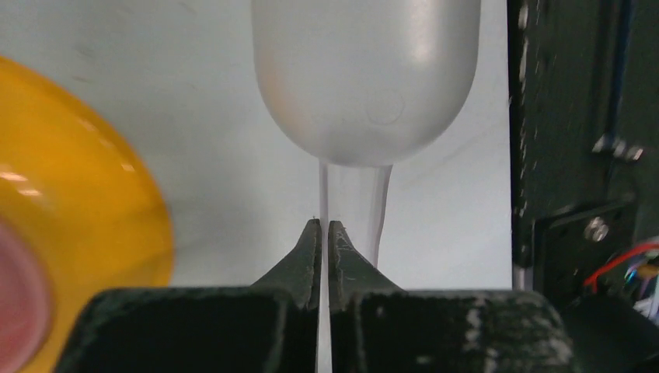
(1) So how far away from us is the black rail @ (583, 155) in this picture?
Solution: It's roughly 21.7 centimetres from the lens.
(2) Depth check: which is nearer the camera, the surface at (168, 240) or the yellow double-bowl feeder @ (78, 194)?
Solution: The yellow double-bowl feeder @ (78, 194), I think.
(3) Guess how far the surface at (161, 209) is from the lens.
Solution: Roughly 19.2 centimetres.
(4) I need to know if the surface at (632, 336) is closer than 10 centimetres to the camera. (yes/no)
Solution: no
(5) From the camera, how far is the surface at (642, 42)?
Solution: Approximately 19.0 centimetres.
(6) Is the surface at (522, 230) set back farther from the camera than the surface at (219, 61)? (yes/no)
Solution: yes
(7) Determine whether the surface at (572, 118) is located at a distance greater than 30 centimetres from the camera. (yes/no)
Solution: no
